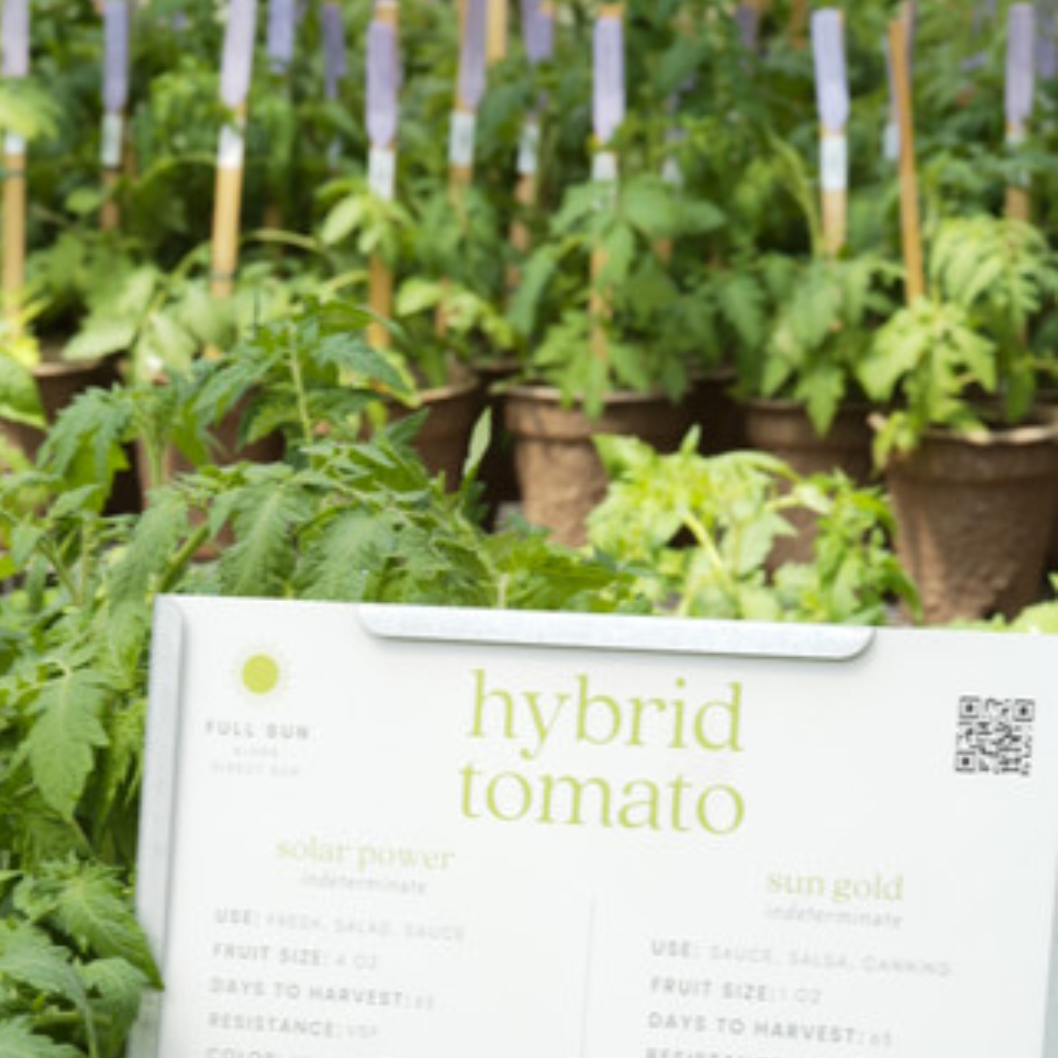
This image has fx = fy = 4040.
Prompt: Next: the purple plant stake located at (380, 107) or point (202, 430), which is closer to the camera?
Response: point (202, 430)

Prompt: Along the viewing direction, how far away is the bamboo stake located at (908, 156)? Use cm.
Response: 310

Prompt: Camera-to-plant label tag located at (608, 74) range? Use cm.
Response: 314

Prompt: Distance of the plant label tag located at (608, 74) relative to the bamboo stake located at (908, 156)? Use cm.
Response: 24

